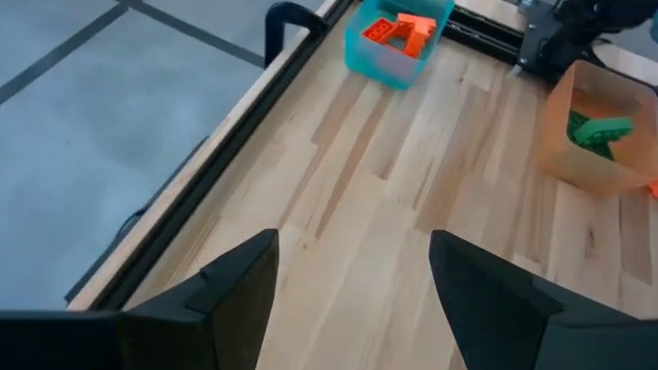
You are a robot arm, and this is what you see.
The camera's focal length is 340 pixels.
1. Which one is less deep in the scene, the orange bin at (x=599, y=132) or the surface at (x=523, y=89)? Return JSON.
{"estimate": "orange bin at (x=599, y=132)"}
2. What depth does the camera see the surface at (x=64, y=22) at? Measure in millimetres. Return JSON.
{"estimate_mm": 1722}
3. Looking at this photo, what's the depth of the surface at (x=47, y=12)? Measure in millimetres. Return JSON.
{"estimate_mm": 1738}
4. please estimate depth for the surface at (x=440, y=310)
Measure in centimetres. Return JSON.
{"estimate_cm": 37.6}
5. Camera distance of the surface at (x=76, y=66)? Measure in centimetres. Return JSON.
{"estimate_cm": 159.1}
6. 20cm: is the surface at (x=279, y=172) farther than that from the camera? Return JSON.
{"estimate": true}
